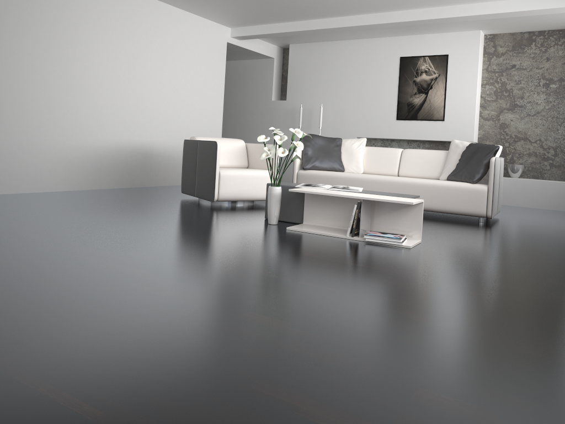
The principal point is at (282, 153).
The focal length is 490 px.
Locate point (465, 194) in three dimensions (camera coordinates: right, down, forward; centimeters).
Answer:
(184, 41, 486)

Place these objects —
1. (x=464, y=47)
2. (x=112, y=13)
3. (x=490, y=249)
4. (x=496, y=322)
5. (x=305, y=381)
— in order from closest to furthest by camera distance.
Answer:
1. (x=305, y=381)
2. (x=496, y=322)
3. (x=490, y=249)
4. (x=112, y=13)
5. (x=464, y=47)

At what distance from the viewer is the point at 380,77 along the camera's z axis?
7863mm

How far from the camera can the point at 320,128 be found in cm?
807

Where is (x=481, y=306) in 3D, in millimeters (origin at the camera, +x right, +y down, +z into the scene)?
(863, 661, 2109)

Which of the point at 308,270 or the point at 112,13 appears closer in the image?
the point at 308,270

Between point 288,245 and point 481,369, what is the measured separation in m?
1.79

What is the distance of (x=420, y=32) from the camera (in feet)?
24.2

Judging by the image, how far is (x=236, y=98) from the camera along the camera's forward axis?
9.41m

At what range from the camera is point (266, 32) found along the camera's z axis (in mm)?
7466

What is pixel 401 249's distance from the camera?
324cm

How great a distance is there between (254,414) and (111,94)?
17.6 ft

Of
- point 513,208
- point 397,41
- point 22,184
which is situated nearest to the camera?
point 22,184

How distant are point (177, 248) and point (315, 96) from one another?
5.94 metres

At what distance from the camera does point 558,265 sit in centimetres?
304

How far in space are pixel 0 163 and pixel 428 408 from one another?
488 cm

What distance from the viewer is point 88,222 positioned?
360 centimetres

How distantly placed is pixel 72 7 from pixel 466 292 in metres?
5.05

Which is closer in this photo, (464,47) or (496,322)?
(496,322)

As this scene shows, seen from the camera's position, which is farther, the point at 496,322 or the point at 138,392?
the point at 496,322

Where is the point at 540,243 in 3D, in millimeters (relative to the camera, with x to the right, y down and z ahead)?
(2038, 705, 3830)

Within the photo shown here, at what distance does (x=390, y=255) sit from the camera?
3.05 metres

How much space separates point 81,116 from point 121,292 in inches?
162
